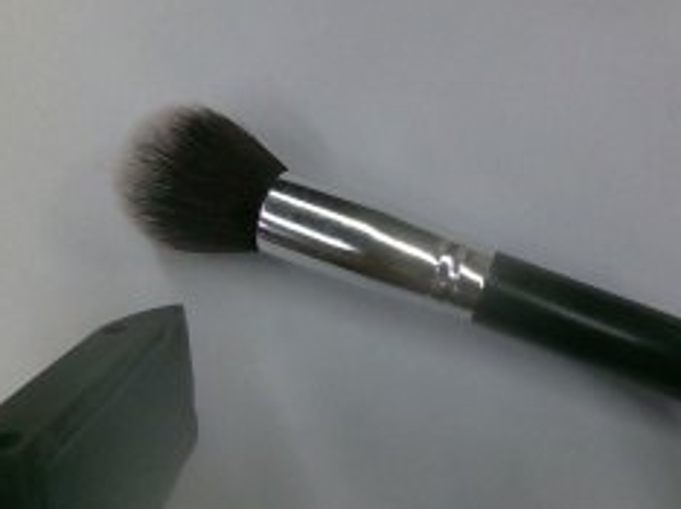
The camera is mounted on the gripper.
Prompt: Judging by the image, how wide do you think the metal ferrule at (318, 231) is, in millimetres? Reply in plain English.
Response: Just about 15 millimeters.

Prompt: How long do you think the metal ferrule at (318, 231) is, in millimetres? Reply in plain English.
Response: 51 millimeters end to end.

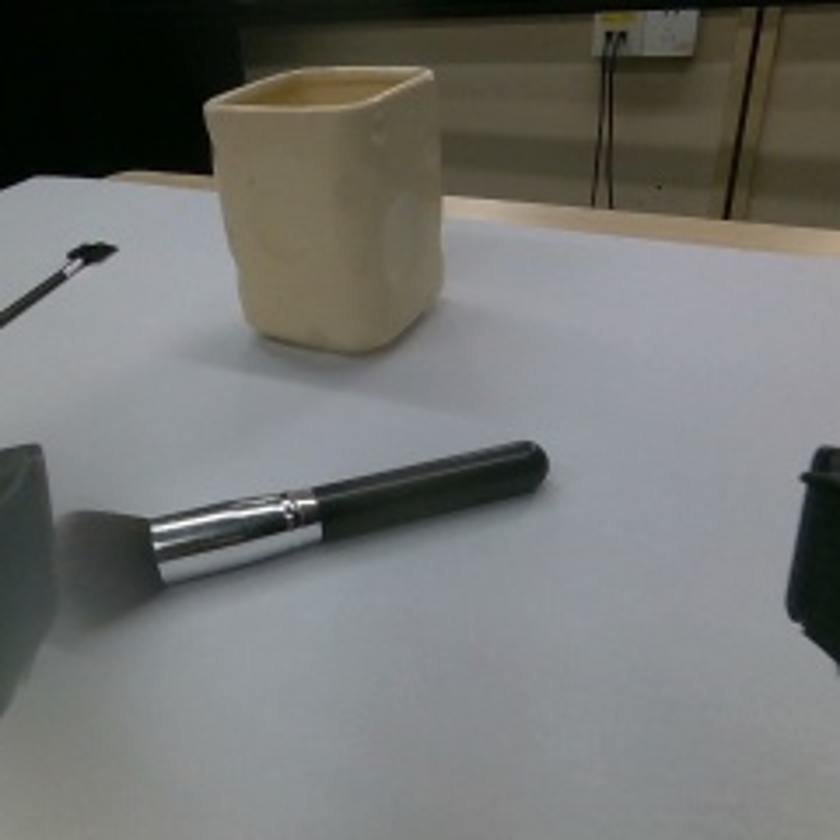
Prompt: Judging by the image, how wide do you think the cream square cup at (323, 131) is, in millimetres? Reply in plain English.
Response: Just about 96 millimeters.

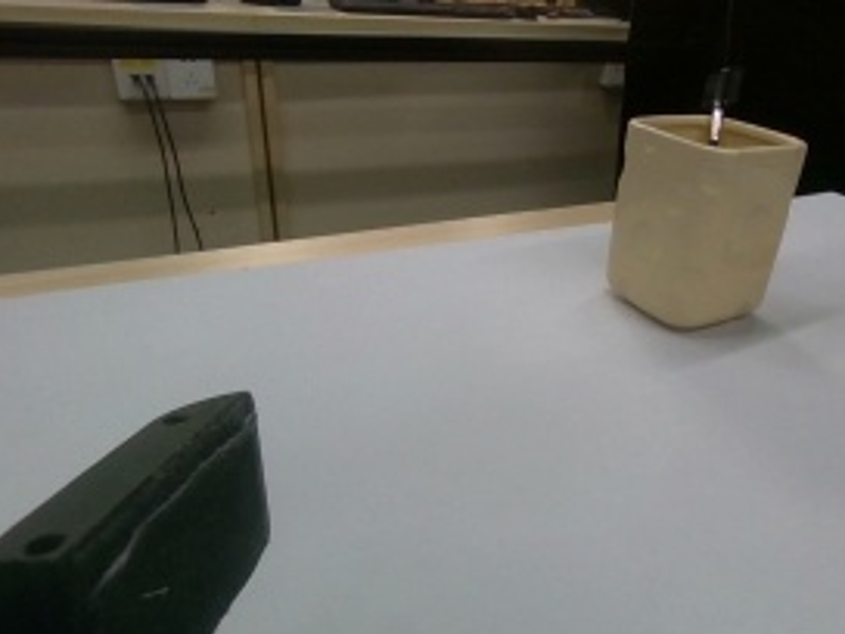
Prompt: Judging by the image, how wide do you think the beige cup at (703, 200) is, in millimetres? Reply in plain English.
Response: Just about 95 millimeters.

